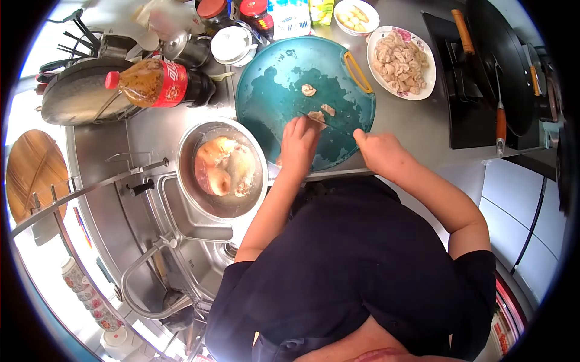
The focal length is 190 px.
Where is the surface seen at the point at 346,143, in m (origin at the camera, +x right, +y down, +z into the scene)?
(0.146, -0.066, 0.448)

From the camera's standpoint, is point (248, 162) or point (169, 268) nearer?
point (248, 162)

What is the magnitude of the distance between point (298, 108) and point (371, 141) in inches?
8.06

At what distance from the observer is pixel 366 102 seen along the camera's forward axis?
1.351 feet

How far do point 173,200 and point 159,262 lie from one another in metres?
0.306

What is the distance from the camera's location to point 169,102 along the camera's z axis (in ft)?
1.037

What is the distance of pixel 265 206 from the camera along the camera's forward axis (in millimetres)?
400

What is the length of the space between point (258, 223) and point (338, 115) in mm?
314

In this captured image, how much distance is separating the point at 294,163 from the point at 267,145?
12.5 centimetres

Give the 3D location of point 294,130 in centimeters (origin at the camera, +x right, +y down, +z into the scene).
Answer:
(1.2, -8.3, 38.6)

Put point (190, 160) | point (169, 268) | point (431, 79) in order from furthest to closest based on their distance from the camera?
point (169, 268) → point (190, 160) → point (431, 79)

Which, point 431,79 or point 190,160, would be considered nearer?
point 431,79

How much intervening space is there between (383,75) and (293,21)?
25.4 centimetres

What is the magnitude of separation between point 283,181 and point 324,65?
301 mm

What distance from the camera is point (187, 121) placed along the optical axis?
518 mm

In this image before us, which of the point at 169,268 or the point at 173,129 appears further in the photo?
the point at 169,268

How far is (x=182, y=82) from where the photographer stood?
0.315 meters

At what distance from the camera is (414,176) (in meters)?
0.274

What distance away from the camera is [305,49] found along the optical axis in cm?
39.9

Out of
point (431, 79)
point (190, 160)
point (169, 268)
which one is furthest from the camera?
point (169, 268)

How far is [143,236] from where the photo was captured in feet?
1.951

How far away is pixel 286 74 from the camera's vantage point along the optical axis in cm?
42.3

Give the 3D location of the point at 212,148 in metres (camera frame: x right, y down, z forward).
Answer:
(-0.207, -0.058, 0.472)
